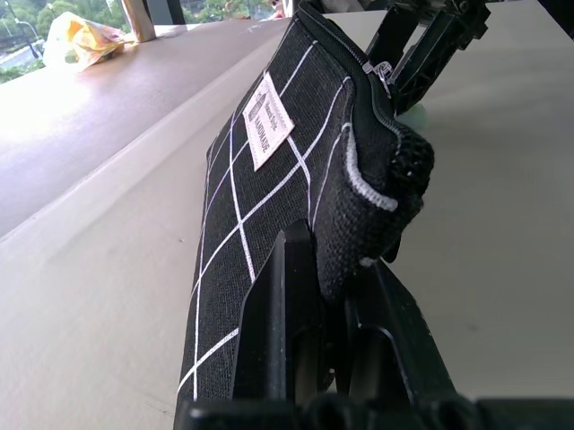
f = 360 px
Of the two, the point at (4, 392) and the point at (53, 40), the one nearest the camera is the point at (4, 392).
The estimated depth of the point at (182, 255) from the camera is 173 millimetres.
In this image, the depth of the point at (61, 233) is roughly 199 millimetres.
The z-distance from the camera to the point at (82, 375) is 130 millimetres.
